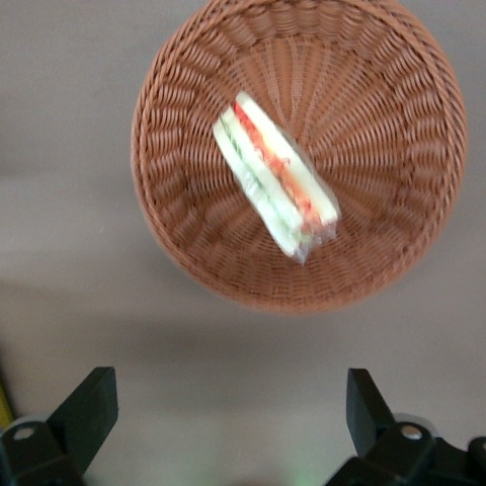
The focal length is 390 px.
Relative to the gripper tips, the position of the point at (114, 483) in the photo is lower.
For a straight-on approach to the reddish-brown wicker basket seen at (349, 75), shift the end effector 91 mm right and 175 mm up.
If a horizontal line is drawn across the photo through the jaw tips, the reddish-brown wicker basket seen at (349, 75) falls above it.
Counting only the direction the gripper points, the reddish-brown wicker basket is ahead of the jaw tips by 223 mm.
